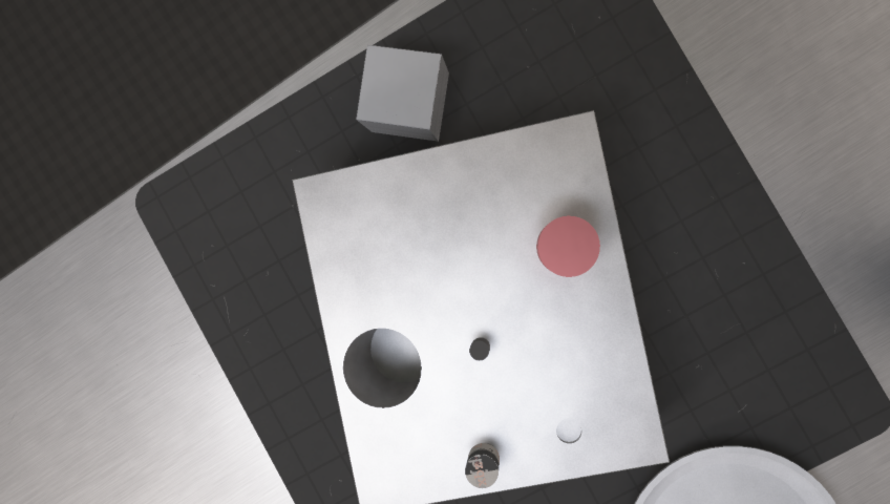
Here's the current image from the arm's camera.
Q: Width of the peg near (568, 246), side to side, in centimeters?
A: 3.0 cm
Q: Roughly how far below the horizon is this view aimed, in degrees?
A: 84 degrees
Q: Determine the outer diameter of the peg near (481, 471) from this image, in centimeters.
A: 1.7 cm
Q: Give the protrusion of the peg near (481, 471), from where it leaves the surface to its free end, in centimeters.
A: 2.1 cm
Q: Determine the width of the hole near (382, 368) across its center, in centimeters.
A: 4.4 cm
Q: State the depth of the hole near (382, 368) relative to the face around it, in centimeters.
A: 7.2 cm
